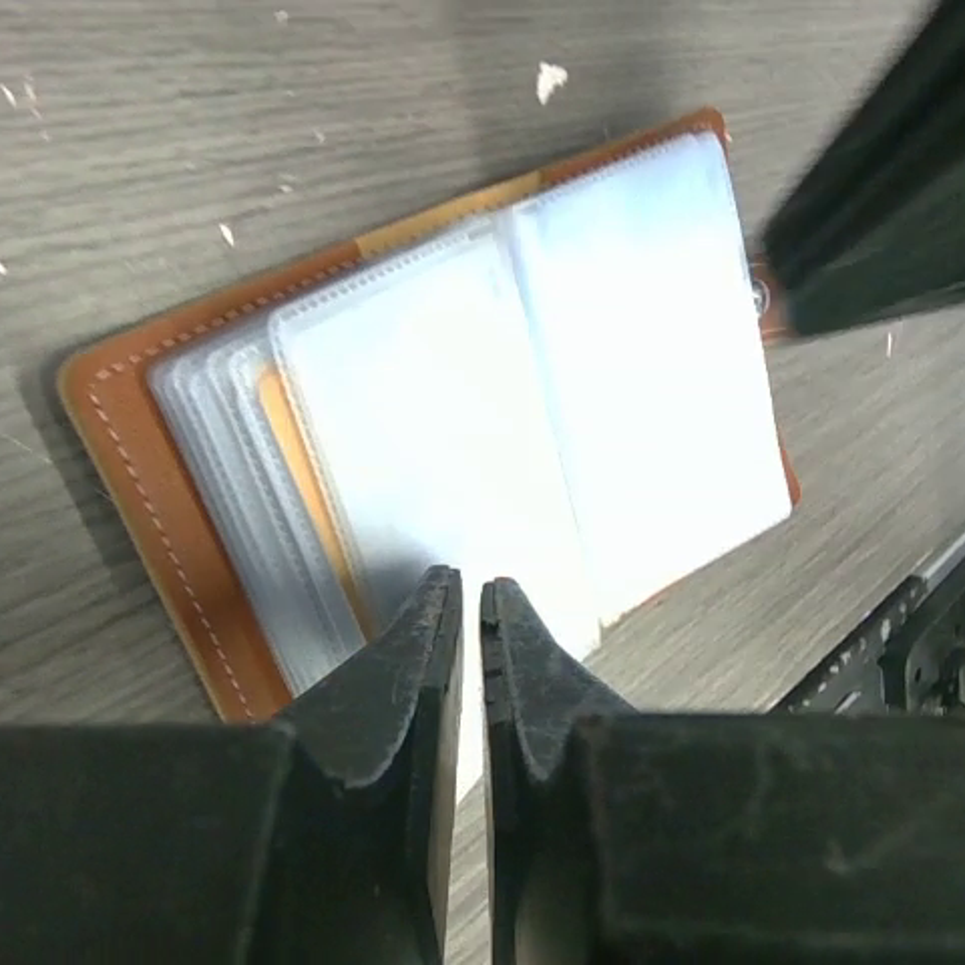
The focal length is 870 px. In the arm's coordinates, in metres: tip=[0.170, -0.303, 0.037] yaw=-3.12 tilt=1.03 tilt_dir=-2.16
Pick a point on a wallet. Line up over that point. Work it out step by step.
Wallet: at (306, 413)
Going straight down, the gripper lands at: (382, 573)
Offset right in the picture ≈ -0.030 m
Offset up in the picture ≈ 0.031 m
Picture right, in the arm's axes = (cos(yaw), sin(yaw)) = (cos(-3.12), sin(-3.12)) = (-1.000, -0.022)
Picture up, in the arm's axes = (-sin(yaw), cos(yaw)) = (0.022, -1.000)
Move = offset right · picture right + offset up · picture up = -0.030 · (-1.000, -0.022) + 0.031 · (0.022, -1.000) = (0.031, -0.030) m
New position = tip + move = (0.170, -0.303) + (0.031, -0.030) = (0.201, -0.333) m
Length of the move = √(0.031² + (-0.030)²) = 0.043 m
Lined up before moving (within 0.02 m)? 0.043 ≥ 0.02, so no
